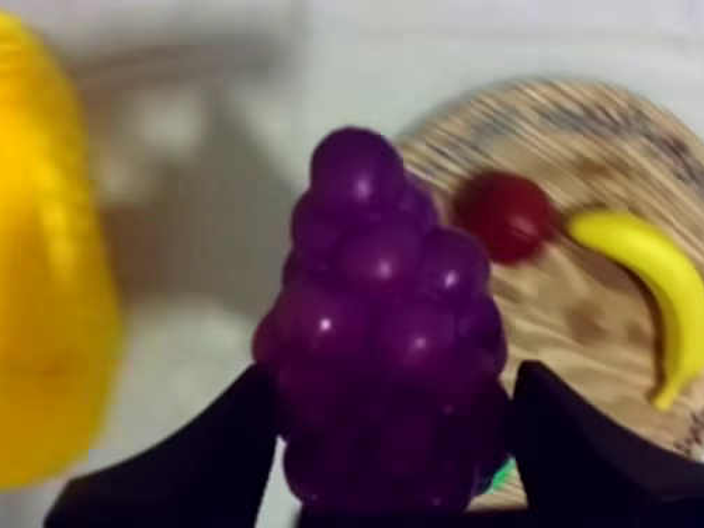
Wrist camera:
1. What's the depth to the board seen at 610,302? Answer in mm. Digits only.
330
2. How much further from the camera does the spot at pixel 474,159 appear to be than the spot at pixel 85,306? Answer in mm. Digits only.
96
3. Looking at this photo, what's the depth of the spot at pixel 68,409? Answer in mm. Digits only.
234
4. Can you tell how far the spot at pixel 211,56 is from the camera? Answer in mm. Digits only.
294
5. Let me know how far beyond the spot at pixel 316,475 the spot at pixel 111,313 sits along the viewing direction. Answer in mm. Digits only.
99
6. From this vantage point, how far off is the spot at pixel 380,35? Answer in mm. Digits only.
296
7. What's the as-the-crow-flies distance from the spot at pixel 211,56 to the board seen at 610,302? Answer in mm. Digits only.
294
8. How far do you reckon the spot at pixel 85,306 is from the spot at pixel 316,475? Answer in mm. Digits only.
134
